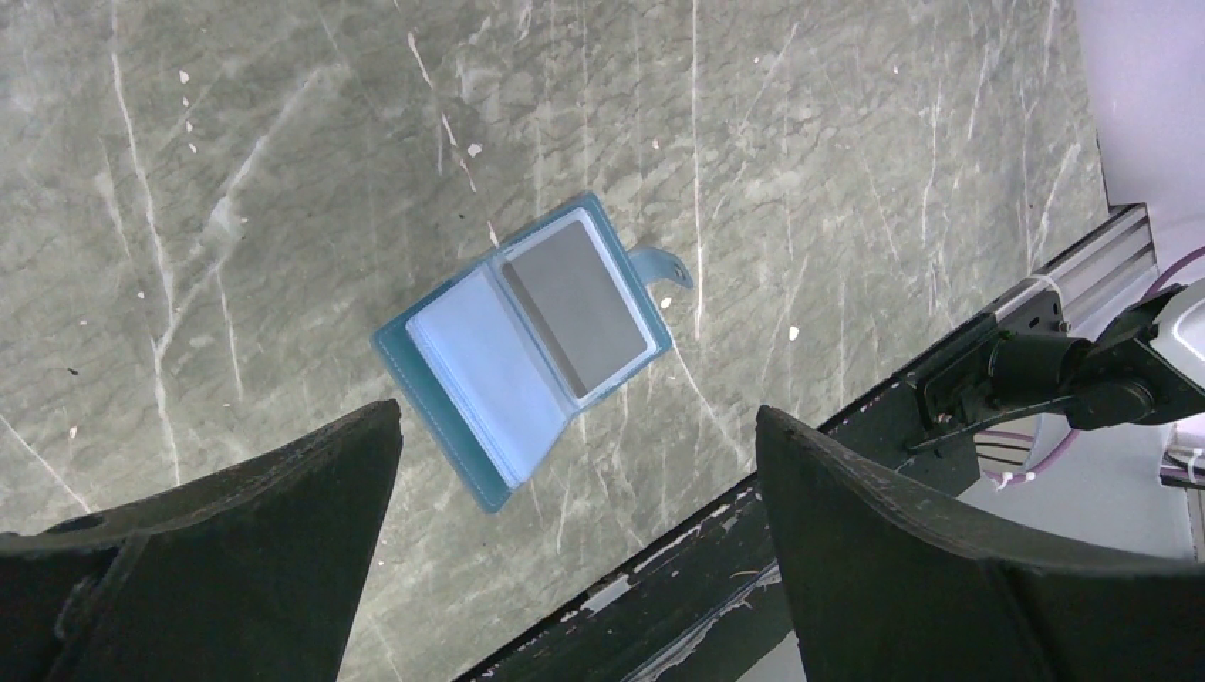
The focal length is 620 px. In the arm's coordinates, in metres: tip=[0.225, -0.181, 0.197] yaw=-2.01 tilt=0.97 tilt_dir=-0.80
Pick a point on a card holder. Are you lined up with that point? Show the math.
Card holder: at (537, 330)
Going straight down, the gripper lands at: (440, 380)
Offset right in the image: about 0.056 m
Offset up in the image: about 0.023 m
Image right, in the arm's axes = (cos(yaw), sin(yaw)) = (cos(-2.01), sin(-2.01)) = (-0.425, -0.905)
Image up, in the arm's axes = (-sin(yaw), cos(yaw)) = (0.905, -0.425)
Move = offset right * image right + offset up * image up = 0.056 * (-0.425, -0.905) + 0.023 * (0.905, -0.425) = (-0.003, -0.060) m
Target = tip + move = (0.225, -0.181) + (-0.003, -0.060) = (0.222, -0.241) m
Length of the move = sqrt((-0.003)^2 + (-0.060)^2) = 0.060 m
Lined up (within 0.02 m)? 0.060 >= 0.02, so no
